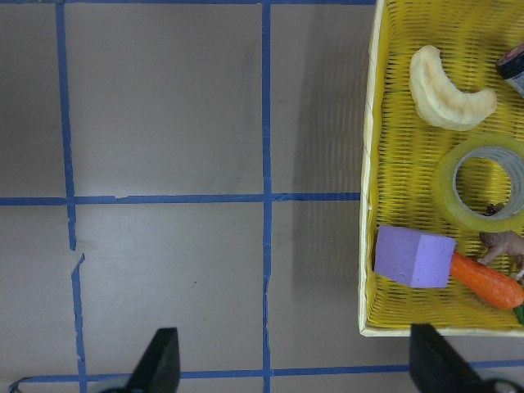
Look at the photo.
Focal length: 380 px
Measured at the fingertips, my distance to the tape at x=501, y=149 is 38.2 cm.
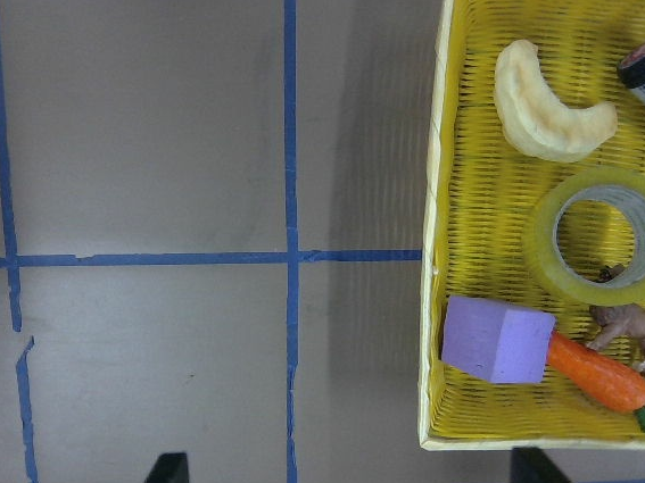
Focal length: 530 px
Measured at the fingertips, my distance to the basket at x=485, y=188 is 35.9 cm.
